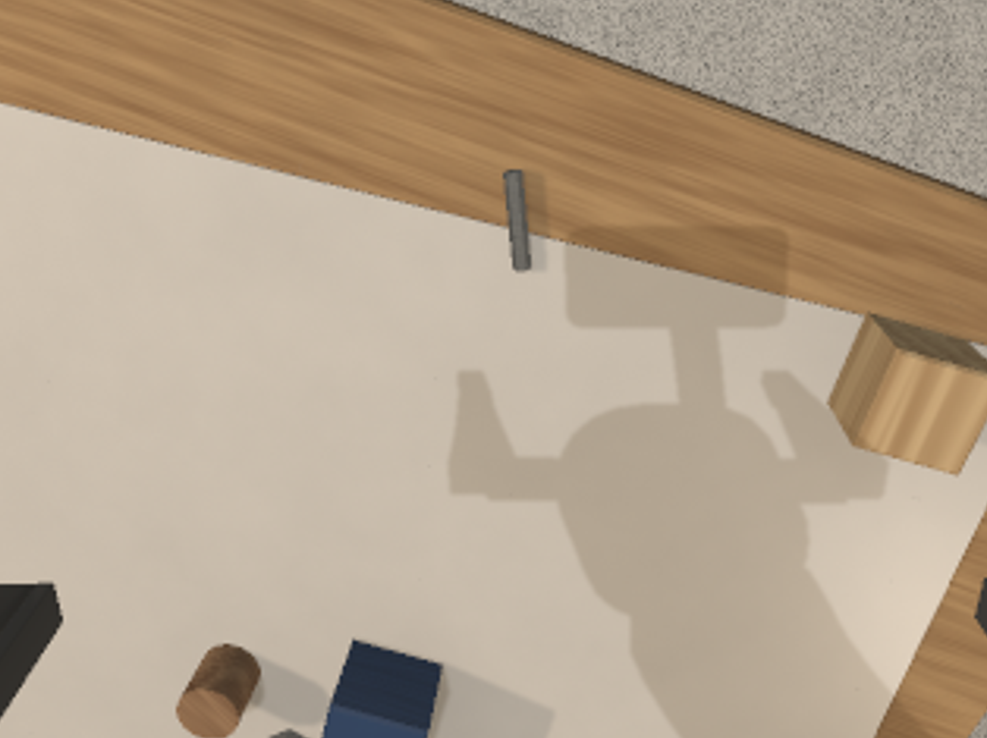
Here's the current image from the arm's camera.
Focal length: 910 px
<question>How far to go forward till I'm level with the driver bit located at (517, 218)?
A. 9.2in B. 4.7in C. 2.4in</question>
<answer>A</answer>
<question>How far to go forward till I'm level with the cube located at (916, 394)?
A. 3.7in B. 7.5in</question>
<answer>B</answer>
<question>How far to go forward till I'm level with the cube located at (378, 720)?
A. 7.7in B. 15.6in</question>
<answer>A</answer>
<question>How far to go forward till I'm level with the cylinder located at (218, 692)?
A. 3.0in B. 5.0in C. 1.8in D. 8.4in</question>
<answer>D</answer>
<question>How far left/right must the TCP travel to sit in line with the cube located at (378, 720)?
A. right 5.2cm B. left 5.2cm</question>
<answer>B</answer>
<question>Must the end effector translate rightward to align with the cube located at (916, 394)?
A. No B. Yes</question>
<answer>B</answer>
